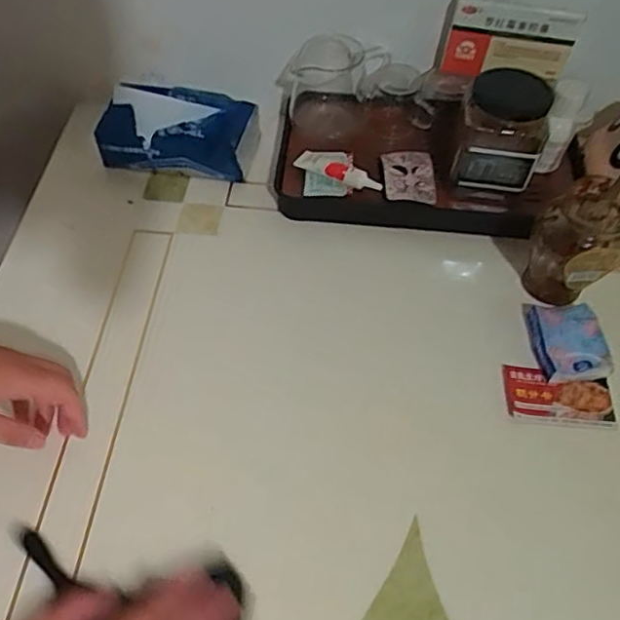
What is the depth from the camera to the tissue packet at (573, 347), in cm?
53.8
